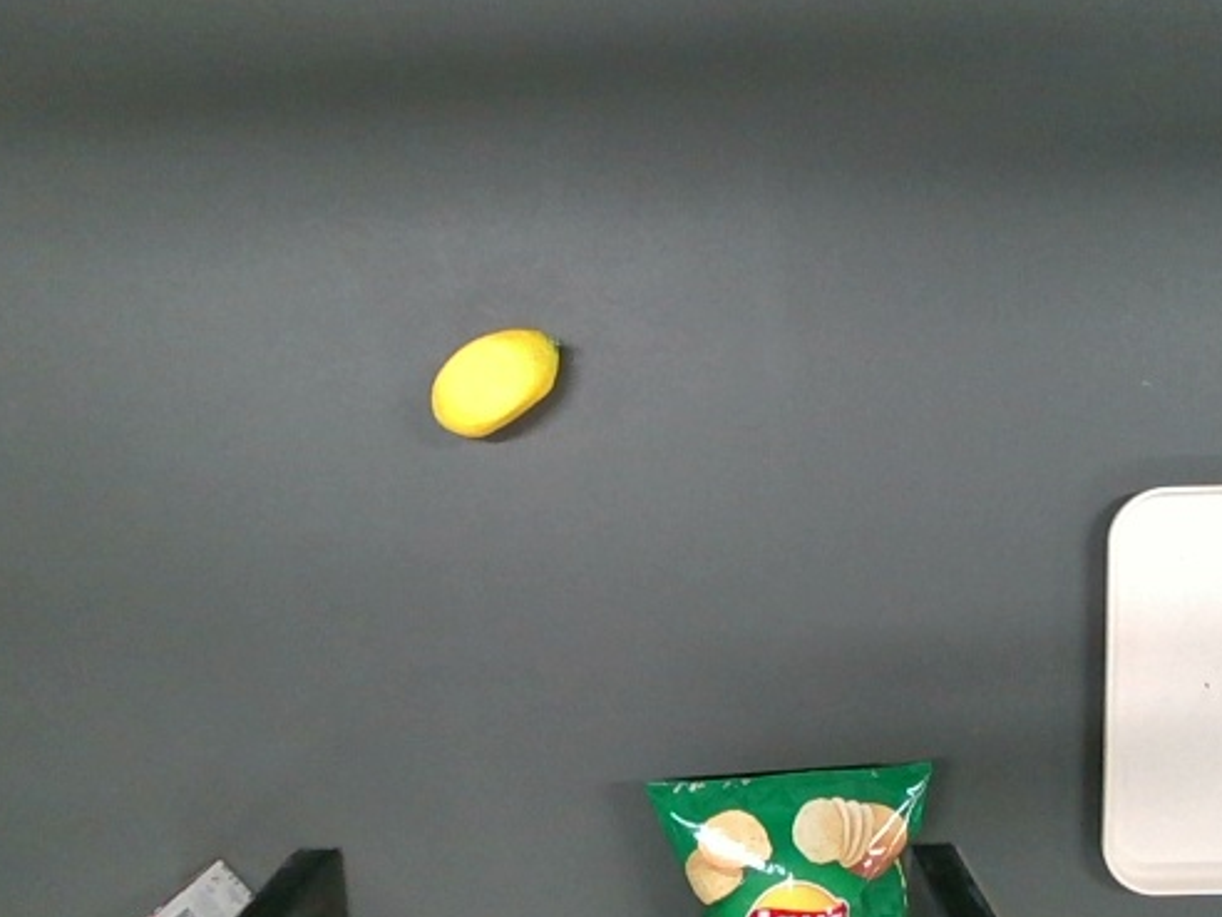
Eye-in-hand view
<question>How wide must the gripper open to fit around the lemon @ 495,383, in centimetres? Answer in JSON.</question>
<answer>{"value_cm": 5.2}</answer>
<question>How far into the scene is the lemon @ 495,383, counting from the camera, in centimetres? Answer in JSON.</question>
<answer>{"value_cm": 55.2}</answer>
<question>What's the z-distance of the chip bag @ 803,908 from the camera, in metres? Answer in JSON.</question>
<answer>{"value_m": 0.550}</answer>
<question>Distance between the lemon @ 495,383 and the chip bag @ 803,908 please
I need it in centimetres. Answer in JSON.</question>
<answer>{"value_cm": 34.8}</answer>
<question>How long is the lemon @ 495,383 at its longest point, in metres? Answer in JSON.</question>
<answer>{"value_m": 0.083}</answer>
